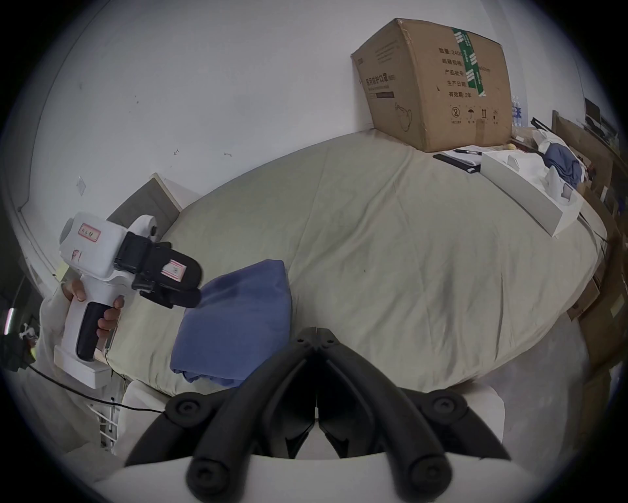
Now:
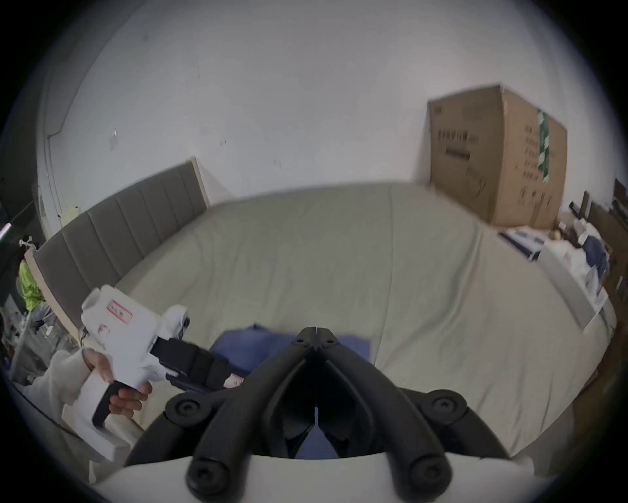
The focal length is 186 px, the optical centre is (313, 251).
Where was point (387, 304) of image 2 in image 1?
[300, 239]
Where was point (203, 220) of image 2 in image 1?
[177, 224]
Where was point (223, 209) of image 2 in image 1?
[192, 209]
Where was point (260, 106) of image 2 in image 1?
[197, 110]
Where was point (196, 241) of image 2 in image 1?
[173, 242]
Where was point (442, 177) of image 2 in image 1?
[380, 121]
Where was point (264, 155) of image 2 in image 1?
[214, 151]
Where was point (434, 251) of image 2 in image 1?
[353, 187]
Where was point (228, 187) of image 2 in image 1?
[193, 188]
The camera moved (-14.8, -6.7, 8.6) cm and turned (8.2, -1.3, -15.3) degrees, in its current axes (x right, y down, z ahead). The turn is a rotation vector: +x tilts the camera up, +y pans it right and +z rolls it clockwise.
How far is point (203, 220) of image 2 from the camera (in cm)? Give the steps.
In image 1: (177, 224)
Lens distortion: too large to triangulate
Estimated depth ≈ 90.1 cm
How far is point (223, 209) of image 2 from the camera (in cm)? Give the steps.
In image 1: (192, 209)
Lens distortion: too large to triangulate
Estimated depth ≈ 100.2 cm
